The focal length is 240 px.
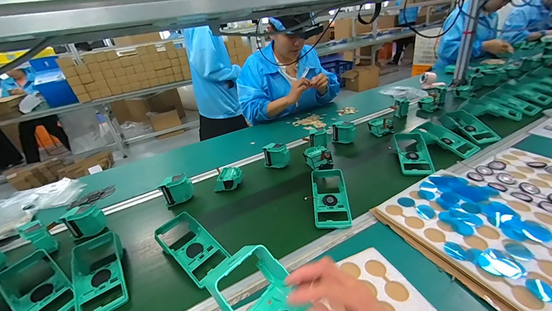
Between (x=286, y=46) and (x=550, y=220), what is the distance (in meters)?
1.037

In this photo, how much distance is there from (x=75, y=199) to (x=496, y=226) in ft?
3.797

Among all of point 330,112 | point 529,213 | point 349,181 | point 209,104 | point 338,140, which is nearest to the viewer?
point 529,213

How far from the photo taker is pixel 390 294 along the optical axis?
393 mm

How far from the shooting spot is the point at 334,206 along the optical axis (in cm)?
59.4

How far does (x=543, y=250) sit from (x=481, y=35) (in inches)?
82.70

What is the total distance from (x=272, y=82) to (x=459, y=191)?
908 mm

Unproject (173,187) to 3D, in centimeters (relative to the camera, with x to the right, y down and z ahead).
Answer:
(-29.9, 9.2, 70.8)

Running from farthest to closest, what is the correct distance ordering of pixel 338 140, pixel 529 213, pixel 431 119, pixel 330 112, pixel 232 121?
pixel 232 121 > pixel 330 112 > pixel 431 119 > pixel 338 140 > pixel 529 213

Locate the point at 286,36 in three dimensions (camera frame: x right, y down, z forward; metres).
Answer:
(0.049, -0.531, 1.087)

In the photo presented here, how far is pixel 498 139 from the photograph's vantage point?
2.693 feet

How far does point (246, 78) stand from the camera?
1235mm

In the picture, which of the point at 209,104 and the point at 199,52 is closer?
the point at 199,52

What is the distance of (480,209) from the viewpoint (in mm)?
521

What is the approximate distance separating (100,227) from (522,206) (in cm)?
100.1

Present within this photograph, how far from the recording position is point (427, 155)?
733mm

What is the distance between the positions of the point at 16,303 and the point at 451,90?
5.852ft

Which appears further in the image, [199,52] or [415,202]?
[199,52]

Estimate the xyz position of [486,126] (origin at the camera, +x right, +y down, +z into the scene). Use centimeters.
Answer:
(75.0, -10.3, 86.5)

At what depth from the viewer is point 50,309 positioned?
18.00 inches

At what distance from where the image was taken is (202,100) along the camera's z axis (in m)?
1.517

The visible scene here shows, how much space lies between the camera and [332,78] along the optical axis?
1.360m

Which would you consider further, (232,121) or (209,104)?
(232,121)
